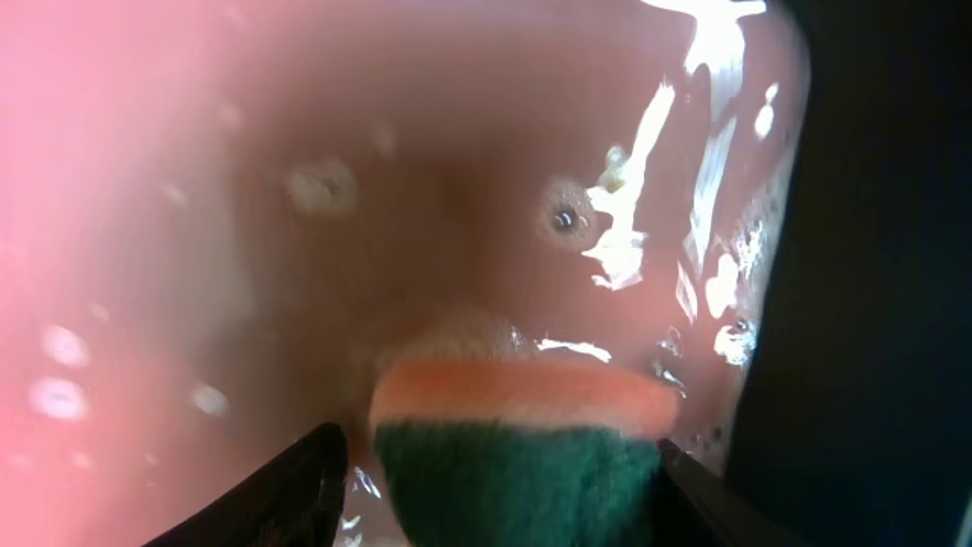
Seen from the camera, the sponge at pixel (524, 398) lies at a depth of 7.6 centimeters.
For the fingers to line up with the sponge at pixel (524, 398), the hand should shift 0.7 centimeters to the right.
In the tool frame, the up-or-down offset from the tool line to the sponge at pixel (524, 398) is 2.2 centimeters up.
